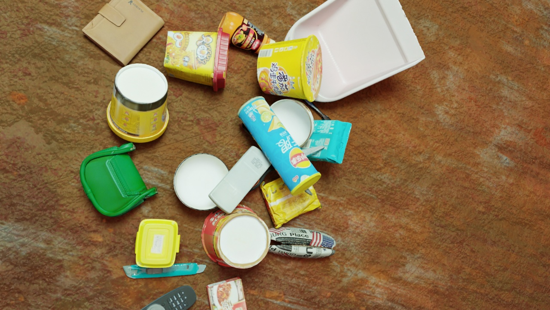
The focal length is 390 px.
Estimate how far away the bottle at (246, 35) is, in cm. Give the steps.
Endpoints: (218, 25), (275, 41)
True size ≈ 13.2 cm
Size in pixels = √((275 − 218)² + (41 − 25)²) = 59 px
Distance from the camera = focal length × true size ÷ size in pixels = 390 × 13.2 ÷ 59 = 87.3 cm
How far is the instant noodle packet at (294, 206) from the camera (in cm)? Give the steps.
Endpoints: (266, 206), (313, 187)
True size ≈ 11.7 cm
Size in pixels = √((313 − 266)² + (206 − 187)²) = 51 px
Distance from the camera = focal length × true size ÷ size in pixels = 390 × 11.7 ÷ 51 = 89.5 cm
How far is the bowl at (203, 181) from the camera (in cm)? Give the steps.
Endpoints: (200, 153), (200, 210)
True size ≈ 11.9 cm
Size in pixels = 210 − 153 = 57 px
Distance from the camera = focal length × true size ÷ size in pixels = 390 × 11.9 ÷ 57 = 81.4 cm
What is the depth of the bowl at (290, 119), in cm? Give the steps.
Endpoints: (275, 101), (305, 142)
True size ≈ 11.5 cm
Size in pixels = √((305 − 275)² + (142 − 101)²) = 51 px
Distance from the camera = focal length × true size ÷ size in pixels = 390 × 11.5 ÷ 51 = 87.9 cm
